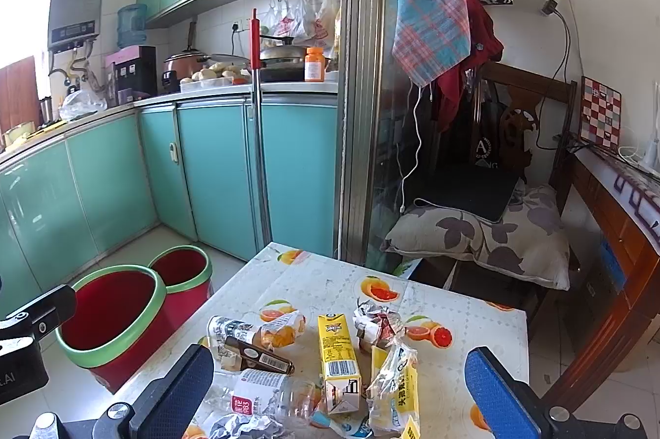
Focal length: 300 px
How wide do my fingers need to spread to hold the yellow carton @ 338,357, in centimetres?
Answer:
3.8 cm
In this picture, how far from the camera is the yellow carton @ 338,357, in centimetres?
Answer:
32.1 cm
